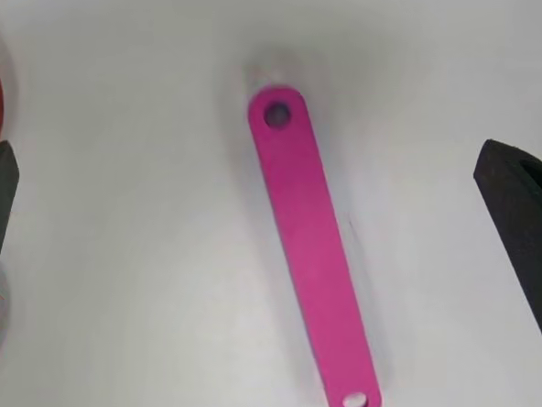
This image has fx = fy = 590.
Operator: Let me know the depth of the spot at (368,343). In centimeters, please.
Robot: Roughly 23.2 centimeters.
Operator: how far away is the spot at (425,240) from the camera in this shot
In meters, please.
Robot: Close to 0.224 meters.
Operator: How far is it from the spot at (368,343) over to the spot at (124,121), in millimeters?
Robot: Straight line: 124 millimeters.
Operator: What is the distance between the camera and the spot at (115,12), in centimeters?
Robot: Around 18.7 centimeters.
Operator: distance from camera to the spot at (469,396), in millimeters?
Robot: That's 244 millimeters.
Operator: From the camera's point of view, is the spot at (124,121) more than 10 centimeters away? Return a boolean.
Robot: true
